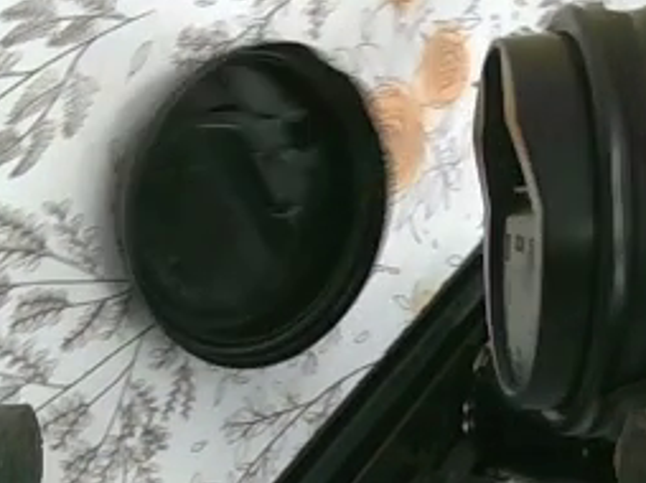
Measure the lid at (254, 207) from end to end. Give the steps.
Real size ≈ 9.3 cm
Edges: (168, 330), (348, 77)
Size in pixels = √((348 − 168)² + (330 − 77)²) = 310 px
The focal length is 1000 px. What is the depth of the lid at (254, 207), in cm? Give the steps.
Distance from the camera = focal length × real size ÷ size in pixels = 1000 × 9.3 ÷ 310 = 30.0 cm
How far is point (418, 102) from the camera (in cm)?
35.6
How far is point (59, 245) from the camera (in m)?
0.26
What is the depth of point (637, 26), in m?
0.18
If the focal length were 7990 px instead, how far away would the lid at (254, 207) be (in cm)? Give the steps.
Distance from the camera = focal length × real size ÷ size in pixels = 7990 × 9.3 ÷ 310 = 239.7 cm
